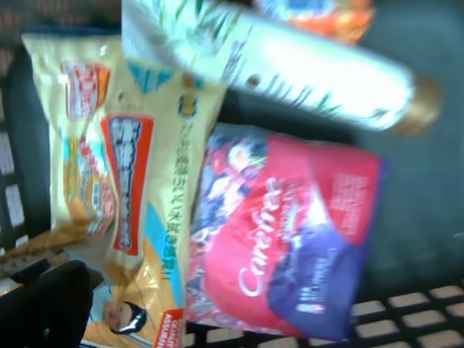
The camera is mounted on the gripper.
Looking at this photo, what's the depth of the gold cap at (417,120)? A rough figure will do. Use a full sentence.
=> From the lens, the gold cap at (417,120) is about 0.25 meters away.
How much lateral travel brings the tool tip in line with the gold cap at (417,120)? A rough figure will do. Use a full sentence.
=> With respect to the gripper tips, the lateral displacement of the gold cap at (417,120) is 0.10 meters right.
